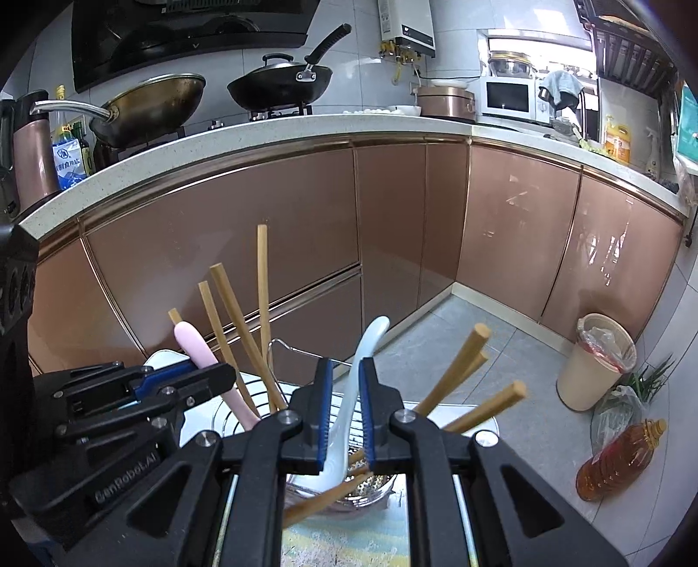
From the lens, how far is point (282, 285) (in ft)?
1.876

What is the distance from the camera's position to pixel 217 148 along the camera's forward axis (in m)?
0.353

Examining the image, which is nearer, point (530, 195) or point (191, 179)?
point (191, 179)

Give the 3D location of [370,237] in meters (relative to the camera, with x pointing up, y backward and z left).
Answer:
(0.146, -0.689, -0.064)

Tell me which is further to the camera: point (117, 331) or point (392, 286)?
point (392, 286)

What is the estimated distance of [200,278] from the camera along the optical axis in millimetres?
441

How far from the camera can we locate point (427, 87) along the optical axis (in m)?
1.037

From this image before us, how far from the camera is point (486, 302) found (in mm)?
1096

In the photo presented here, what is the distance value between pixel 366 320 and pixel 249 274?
43.4 cm

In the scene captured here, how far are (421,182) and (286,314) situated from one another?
0.541 meters

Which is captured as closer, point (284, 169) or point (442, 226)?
point (284, 169)

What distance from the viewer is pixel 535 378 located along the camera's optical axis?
0.785 metres

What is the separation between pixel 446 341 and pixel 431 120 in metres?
0.804

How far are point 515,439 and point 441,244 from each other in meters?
0.747

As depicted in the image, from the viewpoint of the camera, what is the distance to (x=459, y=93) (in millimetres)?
955

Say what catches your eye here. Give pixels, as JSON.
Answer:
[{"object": "pale blue spoon", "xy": [342, 429]}, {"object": "wire basket", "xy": [278, 350]}]

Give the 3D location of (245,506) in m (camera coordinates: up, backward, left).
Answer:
(-0.048, -0.043, 0.023)

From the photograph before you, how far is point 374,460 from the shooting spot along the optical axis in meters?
0.066
